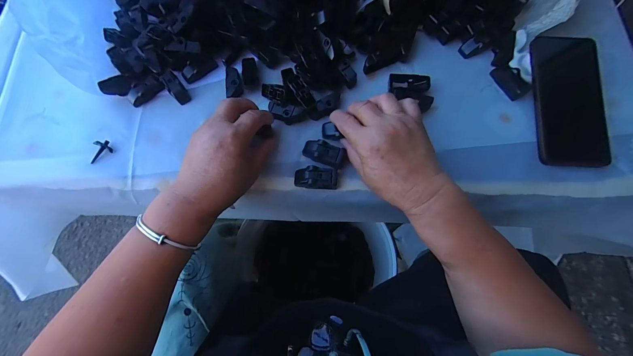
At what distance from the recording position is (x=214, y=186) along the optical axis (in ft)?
0.898

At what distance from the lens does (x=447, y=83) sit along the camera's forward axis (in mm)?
378

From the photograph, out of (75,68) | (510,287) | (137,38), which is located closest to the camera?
(510,287)

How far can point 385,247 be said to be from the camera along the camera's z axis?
53.7 centimetres

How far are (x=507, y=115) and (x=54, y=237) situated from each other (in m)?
0.686

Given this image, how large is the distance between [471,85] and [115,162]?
461 millimetres

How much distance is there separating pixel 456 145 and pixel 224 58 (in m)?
0.318

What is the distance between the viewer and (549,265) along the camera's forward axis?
1.134 feet

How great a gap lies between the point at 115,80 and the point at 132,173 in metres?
0.128

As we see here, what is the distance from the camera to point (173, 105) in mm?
374

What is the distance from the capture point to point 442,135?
0.350 m

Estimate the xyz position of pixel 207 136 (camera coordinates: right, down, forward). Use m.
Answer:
(-0.107, -0.041, 0.278)

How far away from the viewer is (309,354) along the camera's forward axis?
1.031 feet

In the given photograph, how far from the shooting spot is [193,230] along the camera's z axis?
0.882 feet

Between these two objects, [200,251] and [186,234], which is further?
[200,251]

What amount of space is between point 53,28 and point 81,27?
64mm

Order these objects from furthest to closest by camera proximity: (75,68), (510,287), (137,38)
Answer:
(137,38) > (75,68) > (510,287)

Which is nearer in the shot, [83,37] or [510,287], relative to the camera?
[510,287]

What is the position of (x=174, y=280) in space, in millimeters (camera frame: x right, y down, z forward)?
(-140, 101, 280)

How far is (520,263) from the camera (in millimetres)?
269

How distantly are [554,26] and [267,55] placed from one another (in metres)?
0.379

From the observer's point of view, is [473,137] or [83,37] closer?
[473,137]

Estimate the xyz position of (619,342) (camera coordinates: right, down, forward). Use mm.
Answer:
(795, 432, 745)
